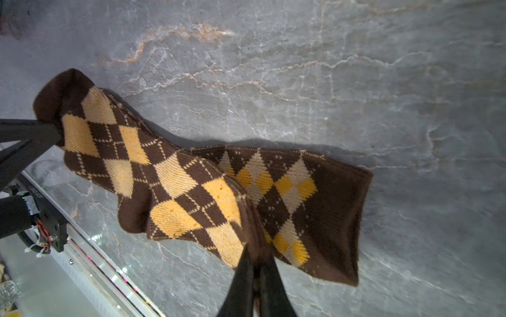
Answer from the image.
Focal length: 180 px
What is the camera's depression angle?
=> 63°.
